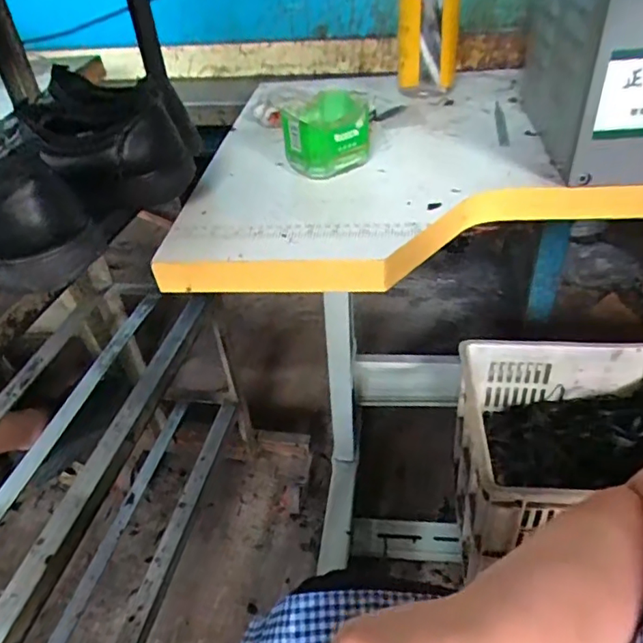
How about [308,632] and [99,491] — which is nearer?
[308,632]

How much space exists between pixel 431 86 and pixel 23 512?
4.028 ft

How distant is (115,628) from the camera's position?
38.46 inches

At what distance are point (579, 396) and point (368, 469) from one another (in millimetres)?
502

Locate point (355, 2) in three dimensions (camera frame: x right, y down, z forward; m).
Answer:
(0.071, -0.656, 1.092)

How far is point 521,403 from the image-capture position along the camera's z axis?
3.574 ft

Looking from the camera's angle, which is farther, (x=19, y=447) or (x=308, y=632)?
(x=19, y=447)

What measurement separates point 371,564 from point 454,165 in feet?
2.573

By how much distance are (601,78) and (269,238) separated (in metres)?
0.324

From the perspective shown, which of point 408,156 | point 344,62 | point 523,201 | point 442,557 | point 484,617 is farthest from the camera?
point 344,62

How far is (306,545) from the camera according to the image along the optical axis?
1087 mm

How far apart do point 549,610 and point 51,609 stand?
1.080 metres

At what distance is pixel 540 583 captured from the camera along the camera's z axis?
25.2 cm

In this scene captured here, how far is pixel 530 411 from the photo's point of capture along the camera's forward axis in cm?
103.6

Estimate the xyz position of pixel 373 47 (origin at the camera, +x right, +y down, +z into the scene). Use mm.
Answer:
(111, -580, 1125)

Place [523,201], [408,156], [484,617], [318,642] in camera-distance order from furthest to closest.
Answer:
[408,156] → [523,201] → [318,642] → [484,617]

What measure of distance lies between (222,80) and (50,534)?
37.80 inches

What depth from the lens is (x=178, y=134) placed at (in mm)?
555

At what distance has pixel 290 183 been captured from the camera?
2.032 feet

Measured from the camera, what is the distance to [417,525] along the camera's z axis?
3.484 ft

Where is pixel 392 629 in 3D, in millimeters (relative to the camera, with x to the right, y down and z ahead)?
(29, 126, 217)

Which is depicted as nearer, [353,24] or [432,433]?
[353,24]

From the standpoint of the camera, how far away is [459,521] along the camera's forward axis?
3.583 ft
